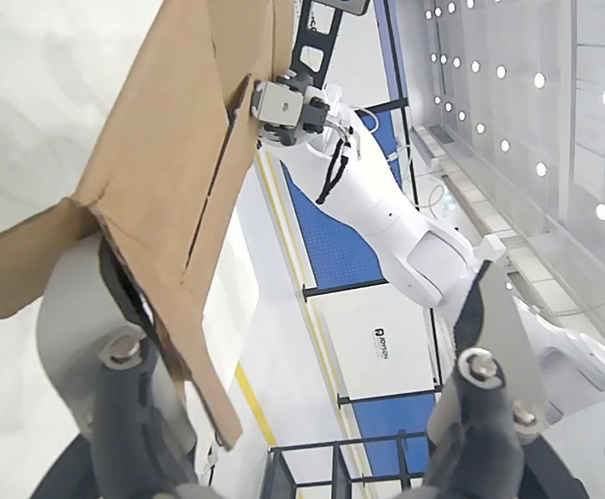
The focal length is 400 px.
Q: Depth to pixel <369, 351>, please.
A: Approx. 3.9 metres.
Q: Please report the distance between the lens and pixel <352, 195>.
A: Approx. 0.4 metres.
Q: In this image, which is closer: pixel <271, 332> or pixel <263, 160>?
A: Pixel <271, 332>.
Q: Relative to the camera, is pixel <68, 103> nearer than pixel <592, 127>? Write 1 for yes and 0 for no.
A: 1
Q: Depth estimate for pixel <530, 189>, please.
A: Approx. 5.5 metres.
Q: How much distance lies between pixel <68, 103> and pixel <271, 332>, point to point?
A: Approx. 2.4 metres.
